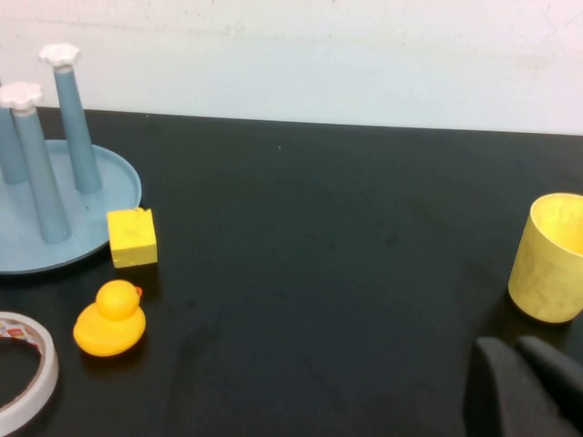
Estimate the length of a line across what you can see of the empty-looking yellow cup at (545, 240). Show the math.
True span ≈ 8.5 cm
Endpoints: (545, 195), (545, 321)
Span in pixels = 321 - 195 = 126 px
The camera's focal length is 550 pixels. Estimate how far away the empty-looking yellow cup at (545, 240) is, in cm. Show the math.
Depth = focal length × true span / span in pixels = 550 × 8.5 / 126 = 37.1 cm
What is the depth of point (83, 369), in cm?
31.4
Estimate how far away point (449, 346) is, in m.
0.351
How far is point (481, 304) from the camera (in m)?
0.379
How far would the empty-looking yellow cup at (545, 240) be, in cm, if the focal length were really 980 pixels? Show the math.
Depth = focal length × true span / span in pixels = 980 × 8.5 / 126 = 66.1 cm
